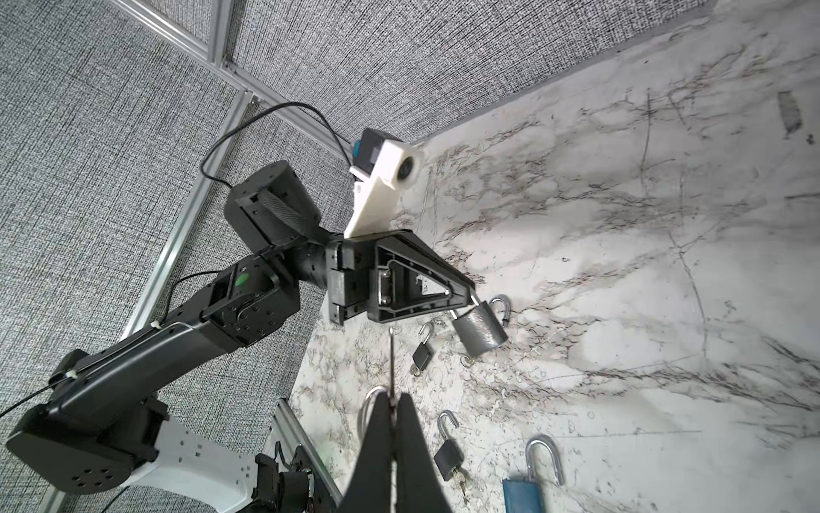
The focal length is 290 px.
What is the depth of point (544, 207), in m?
0.392
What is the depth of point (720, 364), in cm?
22.3
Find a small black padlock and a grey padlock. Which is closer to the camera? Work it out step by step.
Small black padlock: pixel (448, 458), depth ≈ 35.7 cm
Grey padlock: pixel (479, 330), depth ≈ 19.8 cm
Comparison: 19.8 < 35.7
Closer to the camera: grey padlock
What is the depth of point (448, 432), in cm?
38.2
